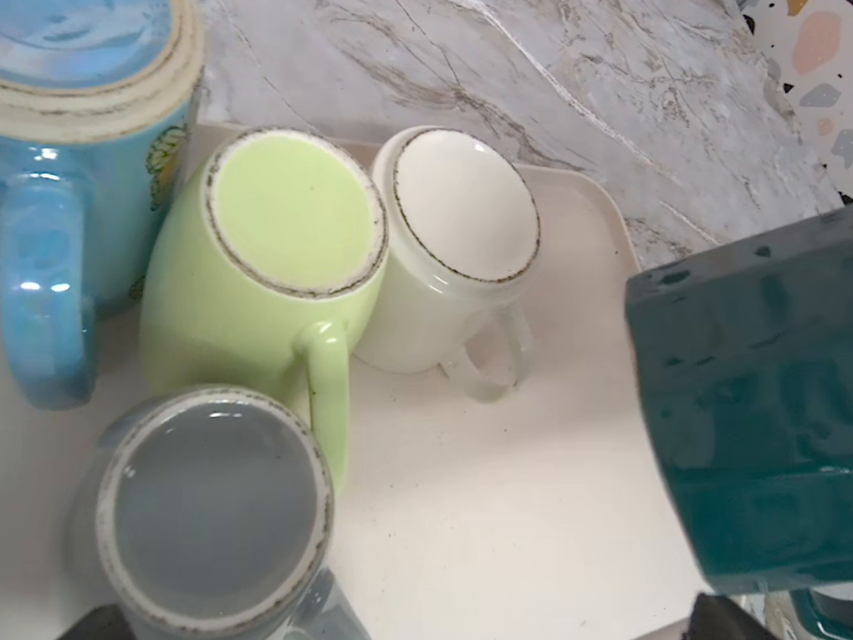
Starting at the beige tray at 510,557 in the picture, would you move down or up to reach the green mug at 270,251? Up
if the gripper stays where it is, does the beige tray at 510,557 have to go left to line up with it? Yes
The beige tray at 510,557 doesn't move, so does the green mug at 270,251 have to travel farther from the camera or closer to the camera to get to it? Farther
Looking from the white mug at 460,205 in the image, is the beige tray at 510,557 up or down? Down
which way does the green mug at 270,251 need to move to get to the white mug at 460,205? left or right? Right
